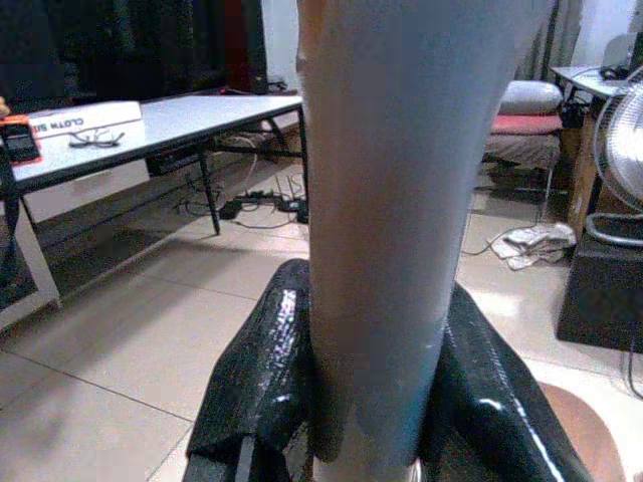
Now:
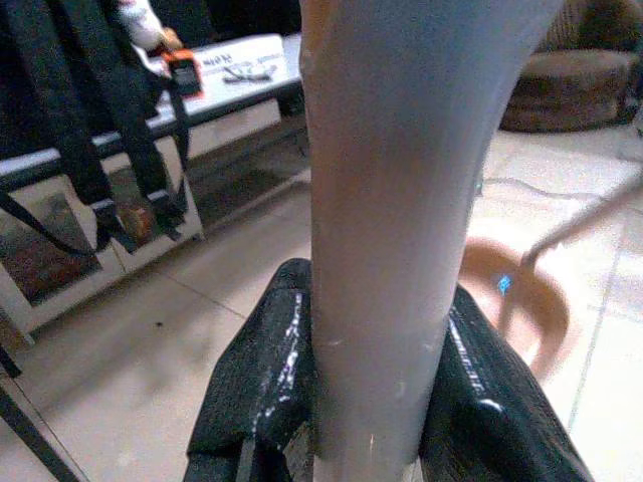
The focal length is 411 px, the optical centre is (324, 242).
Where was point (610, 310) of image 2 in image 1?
hidden
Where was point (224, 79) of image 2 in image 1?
[69, 144]
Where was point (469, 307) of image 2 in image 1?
on the gripper
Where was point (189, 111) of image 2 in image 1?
[15, 179]
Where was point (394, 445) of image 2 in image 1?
on the gripper
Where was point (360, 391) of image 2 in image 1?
moved
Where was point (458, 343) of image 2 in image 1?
on the gripper
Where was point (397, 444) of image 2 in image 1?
on the gripper
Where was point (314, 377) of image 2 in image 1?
on the gripper
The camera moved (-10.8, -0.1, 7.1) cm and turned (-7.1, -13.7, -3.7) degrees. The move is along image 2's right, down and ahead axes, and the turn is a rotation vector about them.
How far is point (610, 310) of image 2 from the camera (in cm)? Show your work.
Match in image 1: hidden, so can't triangulate
Depth by eye ≈ 103.1 cm
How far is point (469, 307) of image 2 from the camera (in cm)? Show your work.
Match in image 1: it moves with the camera, so can't triangulate
Depth by eye ≈ 7.3 cm
